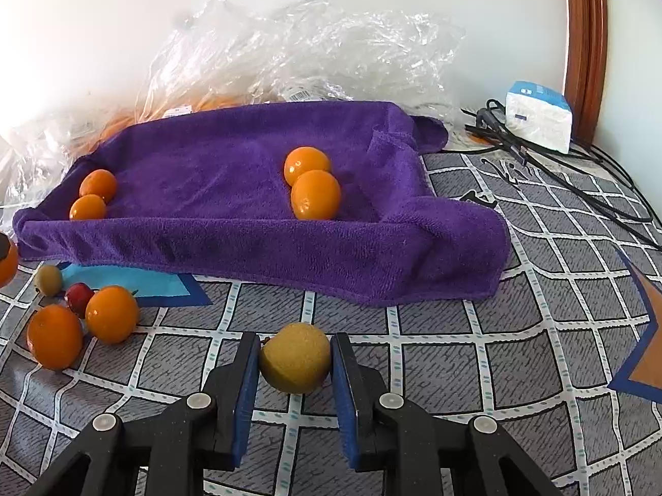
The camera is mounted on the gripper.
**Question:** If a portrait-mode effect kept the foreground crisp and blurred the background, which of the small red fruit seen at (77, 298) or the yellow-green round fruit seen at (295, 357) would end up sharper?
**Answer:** the yellow-green round fruit

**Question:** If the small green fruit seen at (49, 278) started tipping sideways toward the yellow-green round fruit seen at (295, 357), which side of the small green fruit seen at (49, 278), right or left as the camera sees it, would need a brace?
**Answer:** right

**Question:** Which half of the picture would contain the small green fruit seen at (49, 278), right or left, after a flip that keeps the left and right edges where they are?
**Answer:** left

